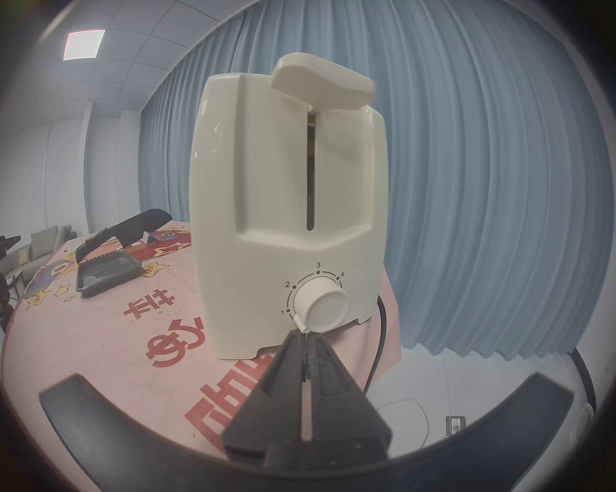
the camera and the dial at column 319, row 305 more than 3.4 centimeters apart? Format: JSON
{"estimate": true}
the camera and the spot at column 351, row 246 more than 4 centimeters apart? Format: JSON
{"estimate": true}
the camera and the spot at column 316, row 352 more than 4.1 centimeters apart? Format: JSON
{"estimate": true}
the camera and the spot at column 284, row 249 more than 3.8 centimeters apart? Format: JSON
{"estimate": true}
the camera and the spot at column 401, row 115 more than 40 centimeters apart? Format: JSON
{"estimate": true}
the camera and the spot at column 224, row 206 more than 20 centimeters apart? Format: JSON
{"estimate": false}
